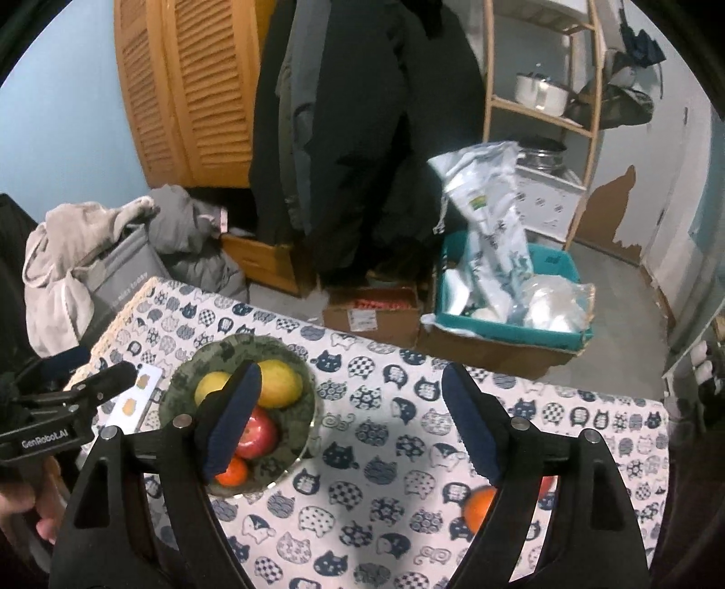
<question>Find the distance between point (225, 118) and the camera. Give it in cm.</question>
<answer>Depth: 60.2 centimetres.</answer>
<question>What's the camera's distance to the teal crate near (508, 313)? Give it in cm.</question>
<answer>Around 50.2 centimetres.</answer>
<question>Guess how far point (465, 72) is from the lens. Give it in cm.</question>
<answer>It's 48.8 centimetres away.</answer>
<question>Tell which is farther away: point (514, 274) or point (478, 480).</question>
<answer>It's point (514, 274).</answer>
